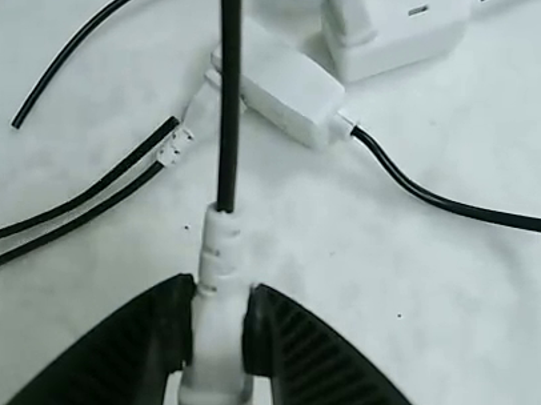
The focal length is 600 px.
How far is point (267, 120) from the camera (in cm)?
23.3
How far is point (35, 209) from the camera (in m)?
0.237
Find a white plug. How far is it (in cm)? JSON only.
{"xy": [393, 21], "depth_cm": 21.4}
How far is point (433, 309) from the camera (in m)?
0.198
